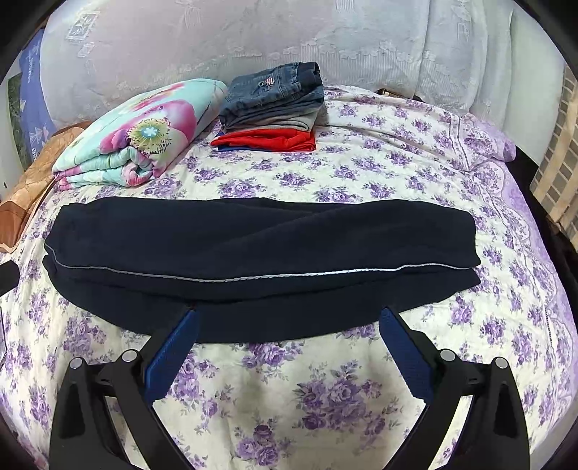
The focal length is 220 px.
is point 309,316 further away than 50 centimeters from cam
no
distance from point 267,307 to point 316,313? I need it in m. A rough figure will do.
The distance is about 0.05 meters.
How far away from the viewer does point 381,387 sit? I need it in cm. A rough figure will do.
18 centimeters, roughly.
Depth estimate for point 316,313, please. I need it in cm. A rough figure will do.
Depth: 23 centimeters.
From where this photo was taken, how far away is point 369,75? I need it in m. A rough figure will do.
Point 369,75 sits about 0.49 meters away.
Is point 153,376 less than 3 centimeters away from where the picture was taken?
no
